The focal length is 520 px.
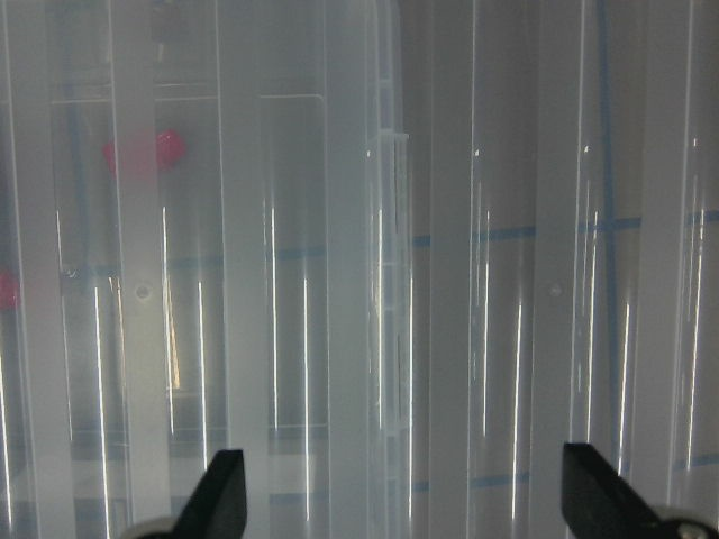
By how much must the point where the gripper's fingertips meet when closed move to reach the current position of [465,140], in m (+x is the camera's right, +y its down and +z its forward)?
(0.049, -0.133, 0.145)

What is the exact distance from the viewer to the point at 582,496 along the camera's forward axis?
132mm

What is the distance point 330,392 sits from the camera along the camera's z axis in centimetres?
31.6

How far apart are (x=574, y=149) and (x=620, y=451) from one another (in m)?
0.19

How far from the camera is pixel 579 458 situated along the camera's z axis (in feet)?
0.44

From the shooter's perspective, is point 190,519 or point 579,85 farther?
point 579,85

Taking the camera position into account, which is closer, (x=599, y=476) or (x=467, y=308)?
(x=599, y=476)

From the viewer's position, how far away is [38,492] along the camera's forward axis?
312 mm

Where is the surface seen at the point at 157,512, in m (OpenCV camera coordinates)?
(-0.124, 0.148, 0.318)

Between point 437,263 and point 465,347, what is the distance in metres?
0.05

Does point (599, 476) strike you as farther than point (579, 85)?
No

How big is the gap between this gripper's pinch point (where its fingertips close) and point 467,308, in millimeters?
165

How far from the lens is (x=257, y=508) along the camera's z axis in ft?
1.05

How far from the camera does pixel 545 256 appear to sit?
31.1cm

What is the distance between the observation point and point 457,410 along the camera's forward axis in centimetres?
31.9

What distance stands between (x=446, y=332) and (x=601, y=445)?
4.95 inches

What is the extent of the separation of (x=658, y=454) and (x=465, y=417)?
4.82 inches

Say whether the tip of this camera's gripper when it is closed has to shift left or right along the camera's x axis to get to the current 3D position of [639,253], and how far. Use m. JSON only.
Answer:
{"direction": "right", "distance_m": 0.154}

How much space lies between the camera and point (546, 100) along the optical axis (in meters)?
0.30

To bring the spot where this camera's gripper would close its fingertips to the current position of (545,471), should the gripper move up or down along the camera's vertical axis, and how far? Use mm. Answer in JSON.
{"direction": "down", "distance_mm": 67}

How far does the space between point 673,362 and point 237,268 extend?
0.881 feet

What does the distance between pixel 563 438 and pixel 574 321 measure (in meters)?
0.07

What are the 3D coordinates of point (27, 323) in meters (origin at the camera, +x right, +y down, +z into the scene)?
(-0.194, 0.032, 0.303)

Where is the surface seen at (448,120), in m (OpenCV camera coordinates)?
(0.051, -0.087, 0.304)

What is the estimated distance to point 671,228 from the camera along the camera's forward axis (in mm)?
309
